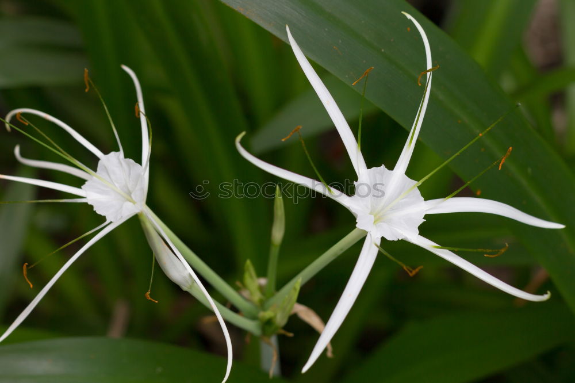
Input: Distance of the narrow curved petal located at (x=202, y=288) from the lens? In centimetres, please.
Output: 25.7
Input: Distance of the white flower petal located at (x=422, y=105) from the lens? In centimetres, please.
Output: 28.1
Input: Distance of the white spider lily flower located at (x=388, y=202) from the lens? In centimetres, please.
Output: 28.1
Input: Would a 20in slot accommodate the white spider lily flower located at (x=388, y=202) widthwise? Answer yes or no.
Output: yes
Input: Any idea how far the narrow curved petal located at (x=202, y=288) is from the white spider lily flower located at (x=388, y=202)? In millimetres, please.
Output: 94
